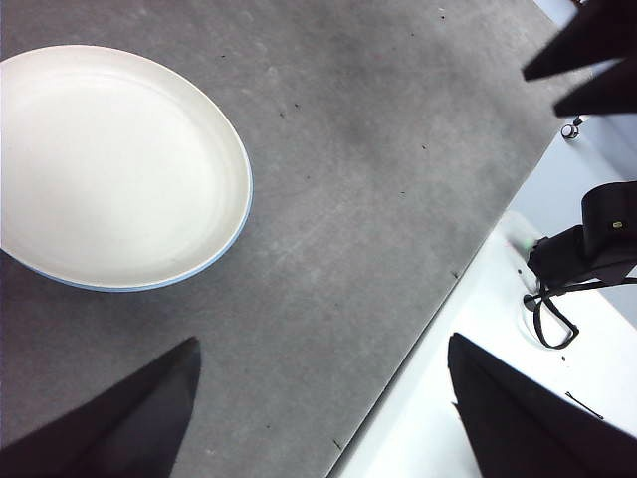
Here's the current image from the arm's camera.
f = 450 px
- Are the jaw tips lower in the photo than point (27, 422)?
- no
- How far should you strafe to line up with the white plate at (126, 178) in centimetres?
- 15.2 cm left
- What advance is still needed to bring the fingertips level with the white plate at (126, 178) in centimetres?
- about 23.4 cm
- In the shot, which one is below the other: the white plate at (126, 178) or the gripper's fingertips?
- the gripper's fingertips
